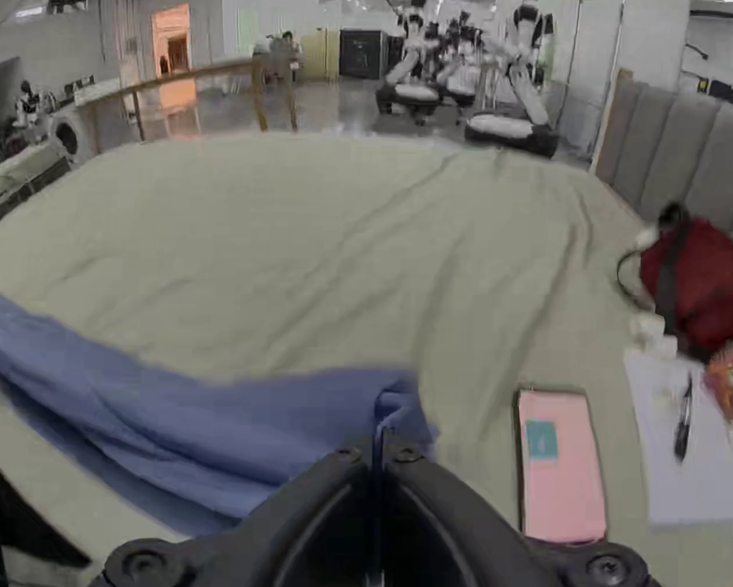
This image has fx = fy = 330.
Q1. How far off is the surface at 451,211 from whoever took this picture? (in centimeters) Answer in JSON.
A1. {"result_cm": 56.7}

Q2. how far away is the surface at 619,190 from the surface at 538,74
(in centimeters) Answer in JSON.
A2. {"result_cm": 185.0}

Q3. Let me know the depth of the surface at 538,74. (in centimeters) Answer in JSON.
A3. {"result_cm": 186.3}

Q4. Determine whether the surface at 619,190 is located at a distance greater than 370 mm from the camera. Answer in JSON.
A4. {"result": true}

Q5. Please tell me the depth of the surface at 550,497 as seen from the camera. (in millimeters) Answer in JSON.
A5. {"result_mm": 196}

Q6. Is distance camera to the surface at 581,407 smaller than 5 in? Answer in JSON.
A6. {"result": false}

